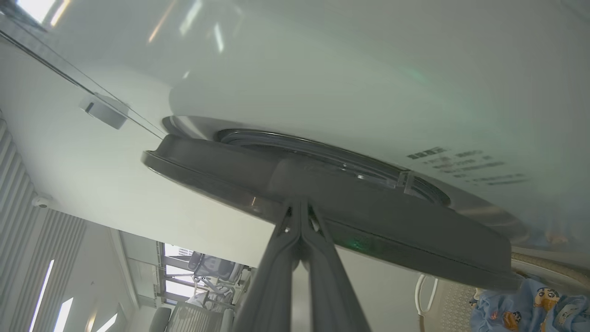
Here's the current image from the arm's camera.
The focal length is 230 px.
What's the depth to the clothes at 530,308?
0.369 meters
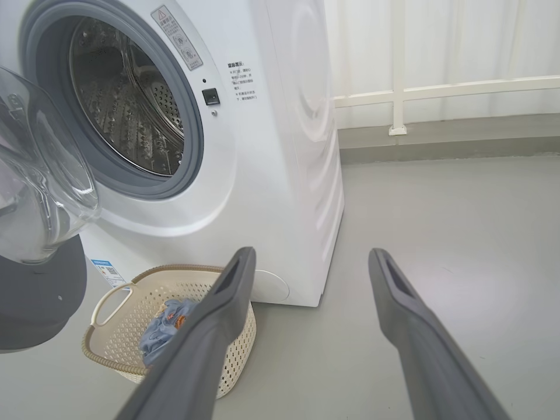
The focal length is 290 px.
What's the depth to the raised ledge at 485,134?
1.070 meters
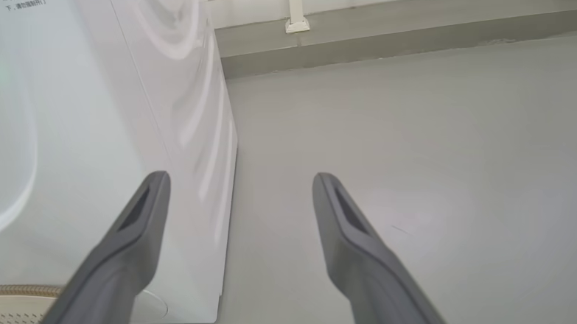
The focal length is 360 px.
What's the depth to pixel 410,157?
0.765 meters
